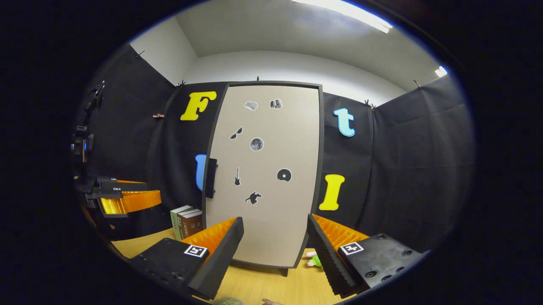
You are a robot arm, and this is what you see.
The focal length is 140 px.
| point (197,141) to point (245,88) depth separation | 0.355 metres. |
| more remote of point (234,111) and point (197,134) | Point (197,134). |
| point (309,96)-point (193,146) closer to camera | Point (309,96). |
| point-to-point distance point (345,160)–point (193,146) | 1.010 metres. |
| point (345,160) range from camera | 0.811 metres. |
